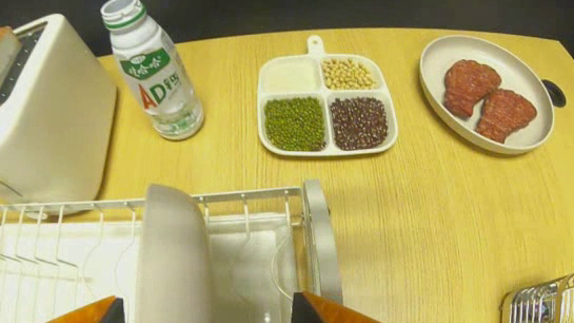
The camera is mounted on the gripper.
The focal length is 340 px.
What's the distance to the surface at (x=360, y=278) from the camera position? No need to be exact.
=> 31cm
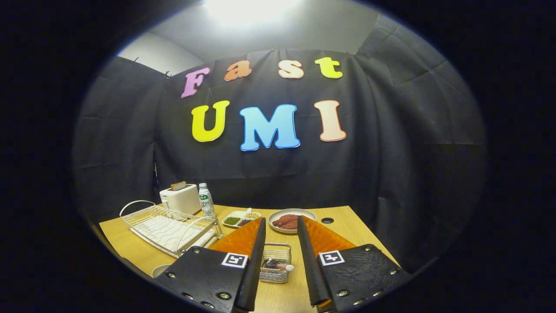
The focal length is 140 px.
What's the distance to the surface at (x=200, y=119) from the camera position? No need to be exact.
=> 85cm
